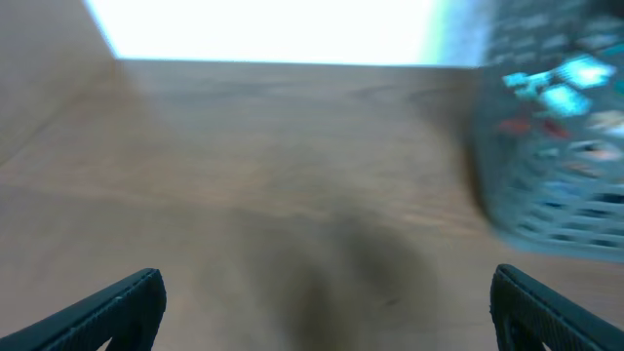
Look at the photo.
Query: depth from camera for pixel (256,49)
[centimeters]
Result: about 61.4 cm
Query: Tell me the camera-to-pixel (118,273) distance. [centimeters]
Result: about 34.4 cm
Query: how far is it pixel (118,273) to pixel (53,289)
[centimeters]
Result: about 6.8 cm
